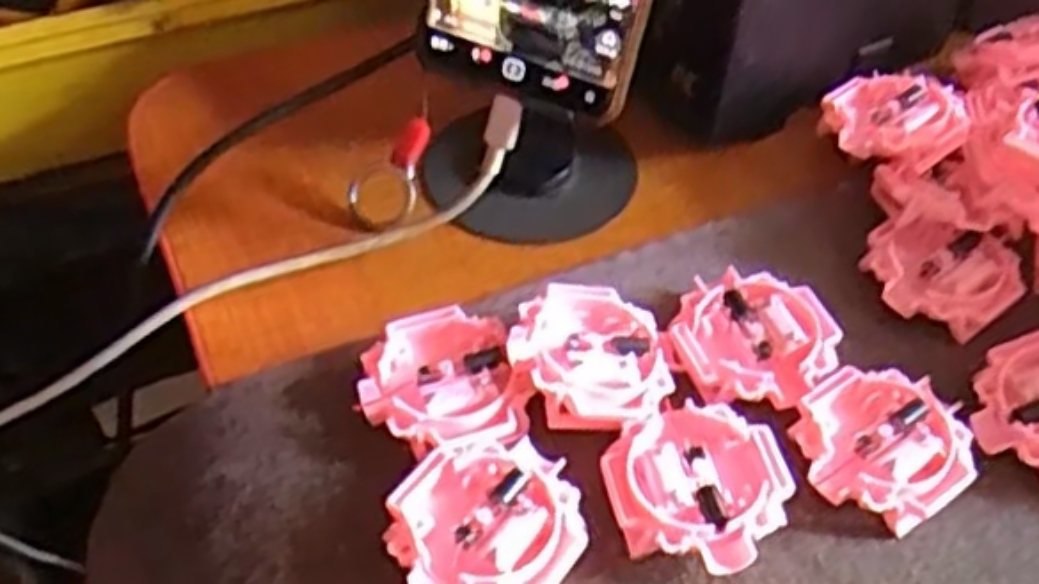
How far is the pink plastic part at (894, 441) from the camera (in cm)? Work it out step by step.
Endpoints: (829, 376), (940, 511)
True size ≈ 5.4 cm
Size in pixels = √((940 − 829)² + (511 − 376)²) = 175 px
Focal length ≈ 1090 px
Distance from the camera = focal length × true size ÷ size in pixels = 1090 × 5.4 ÷ 175 = 33.6 cm
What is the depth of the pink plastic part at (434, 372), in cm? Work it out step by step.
Endpoints: (356, 389), (534, 389)
True size ≈ 5.5 cm
Size in pixels = 534 − 356 = 178 px
Distance from the camera = focal length × true size ÷ size in pixels = 1090 × 5.5 ÷ 178 = 33.7 cm
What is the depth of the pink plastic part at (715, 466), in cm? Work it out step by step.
Endpoints: (604, 484), (795, 484)
True size ≈ 5.7 cm
Size in pixels = 795 − 604 = 191 px
Distance from the camera = focal length × true size ÷ size in pixels = 1090 × 5.7 ÷ 191 = 32.5 cm
